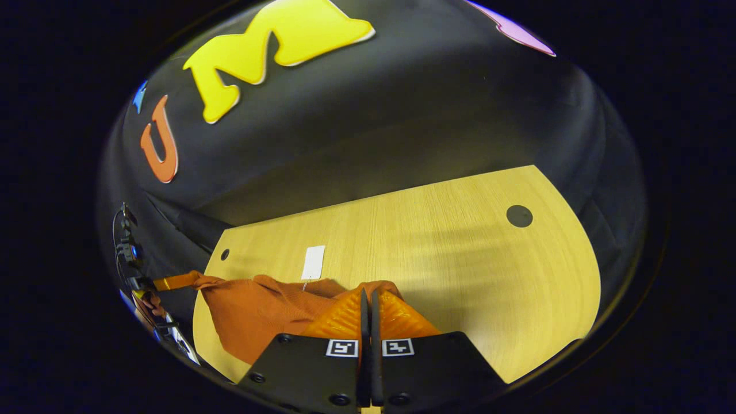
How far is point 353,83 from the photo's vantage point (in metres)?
0.20

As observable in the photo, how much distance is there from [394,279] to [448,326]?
0.431 ft

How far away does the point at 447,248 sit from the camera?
0.996 feet

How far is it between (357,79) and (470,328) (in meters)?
0.43

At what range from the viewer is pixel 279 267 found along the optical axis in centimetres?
39.5

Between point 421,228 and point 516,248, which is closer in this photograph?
point 516,248

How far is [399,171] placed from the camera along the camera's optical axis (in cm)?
35.0

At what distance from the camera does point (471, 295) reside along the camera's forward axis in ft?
0.75

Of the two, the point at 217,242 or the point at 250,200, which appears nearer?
the point at 250,200

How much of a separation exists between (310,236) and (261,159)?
236 millimetres

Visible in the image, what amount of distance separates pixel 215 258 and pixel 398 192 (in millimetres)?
737

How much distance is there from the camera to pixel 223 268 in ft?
1.52

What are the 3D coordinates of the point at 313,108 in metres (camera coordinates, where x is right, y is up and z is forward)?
(-0.084, 0.175, 0.228)

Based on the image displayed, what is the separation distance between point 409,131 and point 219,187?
456mm

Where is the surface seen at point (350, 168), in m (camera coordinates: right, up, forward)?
(-0.035, 0.092, 0.335)

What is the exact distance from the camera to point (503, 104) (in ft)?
0.64

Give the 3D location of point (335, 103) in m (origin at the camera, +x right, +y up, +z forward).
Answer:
(-0.049, 0.178, 0.223)

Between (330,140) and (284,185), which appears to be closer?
(330,140)

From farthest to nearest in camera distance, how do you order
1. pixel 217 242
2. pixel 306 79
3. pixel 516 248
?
1. pixel 217 242
2. pixel 516 248
3. pixel 306 79

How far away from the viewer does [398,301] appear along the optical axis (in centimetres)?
11.2

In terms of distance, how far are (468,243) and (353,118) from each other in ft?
1.00

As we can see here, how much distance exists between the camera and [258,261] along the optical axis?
0.43 meters

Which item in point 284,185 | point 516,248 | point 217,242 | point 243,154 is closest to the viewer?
point 516,248
